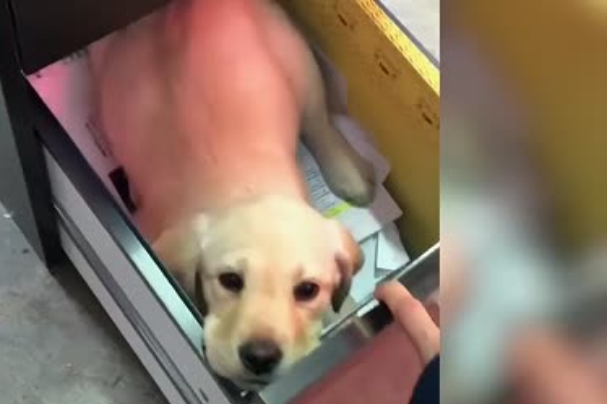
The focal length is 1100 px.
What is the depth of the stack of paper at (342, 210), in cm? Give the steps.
Edges: (302, 143), (372, 235)
Physical span ≈ 11.1 cm
Apparent span = √((372 − 302)² + (235 − 143)²) = 116 px
Distance from the camera = focal length × physical span ÷ apparent span = 1100 × 11.1 ÷ 116 = 105.3 cm
